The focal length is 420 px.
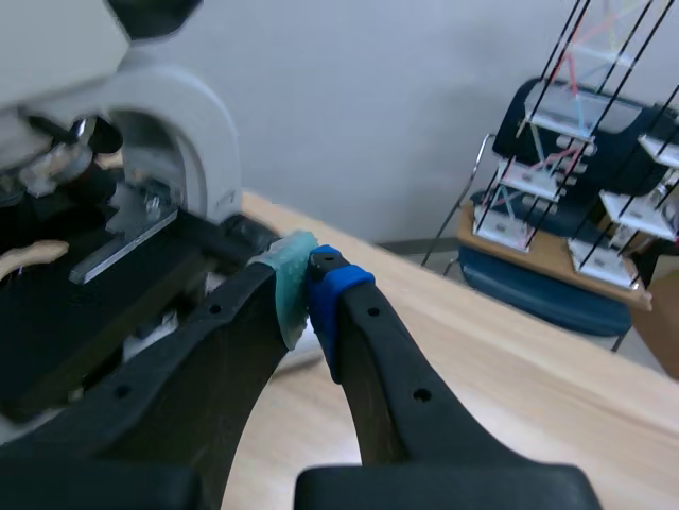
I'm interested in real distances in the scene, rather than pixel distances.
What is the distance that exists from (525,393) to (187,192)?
393mm

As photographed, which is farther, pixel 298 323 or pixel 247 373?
pixel 298 323

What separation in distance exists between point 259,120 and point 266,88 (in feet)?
0.34

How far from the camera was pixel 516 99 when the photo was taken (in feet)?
3.99

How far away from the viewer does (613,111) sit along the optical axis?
1200mm

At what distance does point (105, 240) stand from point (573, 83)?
1.31 m

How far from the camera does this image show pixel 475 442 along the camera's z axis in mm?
58

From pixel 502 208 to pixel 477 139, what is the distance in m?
0.28

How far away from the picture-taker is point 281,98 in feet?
3.99

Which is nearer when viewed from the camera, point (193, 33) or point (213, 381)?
point (213, 381)

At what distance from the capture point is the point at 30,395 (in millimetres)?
165

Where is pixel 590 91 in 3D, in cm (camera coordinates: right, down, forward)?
(70.3, -46.3, 118.1)

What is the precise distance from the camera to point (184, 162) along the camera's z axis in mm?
264

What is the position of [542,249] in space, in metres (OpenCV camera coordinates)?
(0.584, -0.011, 1.230)

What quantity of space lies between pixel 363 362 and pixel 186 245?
0.19 m

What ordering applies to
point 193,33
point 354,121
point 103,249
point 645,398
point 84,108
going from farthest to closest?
point 354,121 > point 193,33 > point 645,398 > point 103,249 > point 84,108

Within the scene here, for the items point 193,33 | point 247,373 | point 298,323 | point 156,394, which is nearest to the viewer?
point 156,394

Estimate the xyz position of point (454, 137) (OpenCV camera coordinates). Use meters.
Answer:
(0.369, -0.393, 1.415)

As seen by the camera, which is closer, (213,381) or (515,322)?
(213,381)

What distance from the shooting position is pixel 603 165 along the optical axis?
1291mm

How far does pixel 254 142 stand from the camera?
130.2cm

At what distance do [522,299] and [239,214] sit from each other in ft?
3.16

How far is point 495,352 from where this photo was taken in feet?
1.58
